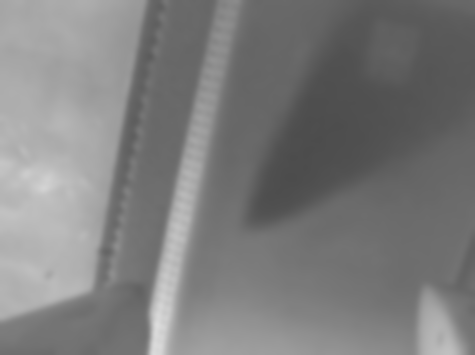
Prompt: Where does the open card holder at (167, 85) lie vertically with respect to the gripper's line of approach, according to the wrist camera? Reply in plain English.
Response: Just 3.2 centimetres up.

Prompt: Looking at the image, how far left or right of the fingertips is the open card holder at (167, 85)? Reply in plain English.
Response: Probably 2.1 centimetres to the left.

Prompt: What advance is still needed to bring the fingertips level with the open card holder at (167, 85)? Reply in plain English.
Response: 2.4 centimetres in the pointing direction.

